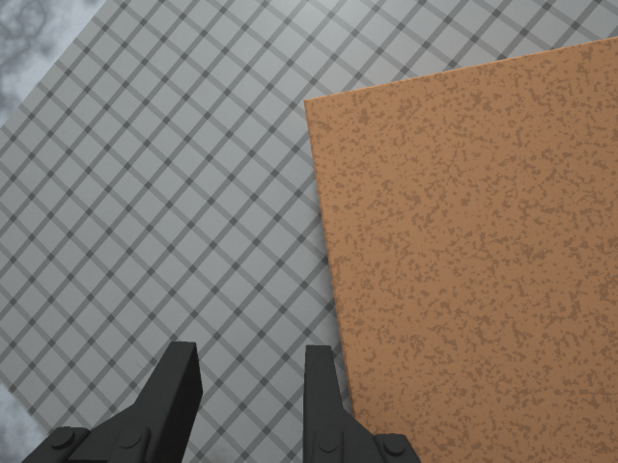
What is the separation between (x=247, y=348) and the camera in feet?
0.451

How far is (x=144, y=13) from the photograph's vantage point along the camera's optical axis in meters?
0.154

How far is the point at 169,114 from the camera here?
0.149 m

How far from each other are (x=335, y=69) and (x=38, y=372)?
17.6 cm

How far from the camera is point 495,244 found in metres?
0.101

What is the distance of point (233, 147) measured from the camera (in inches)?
5.68

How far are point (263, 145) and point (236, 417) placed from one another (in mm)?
108

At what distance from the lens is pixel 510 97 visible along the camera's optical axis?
104 mm

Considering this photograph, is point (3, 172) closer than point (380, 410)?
No

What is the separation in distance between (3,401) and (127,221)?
0.094m

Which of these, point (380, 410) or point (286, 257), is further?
point (286, 257)

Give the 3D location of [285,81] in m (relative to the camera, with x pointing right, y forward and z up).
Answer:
(-0.010, 0.144, 0.061)

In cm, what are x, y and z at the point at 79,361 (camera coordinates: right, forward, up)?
(-9.5, 14.6, -5.4)

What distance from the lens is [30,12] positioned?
0.529 ft

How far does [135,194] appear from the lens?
14.8 centimetres

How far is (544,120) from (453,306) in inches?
2.38

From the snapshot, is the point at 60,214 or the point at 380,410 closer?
the point at 380,410
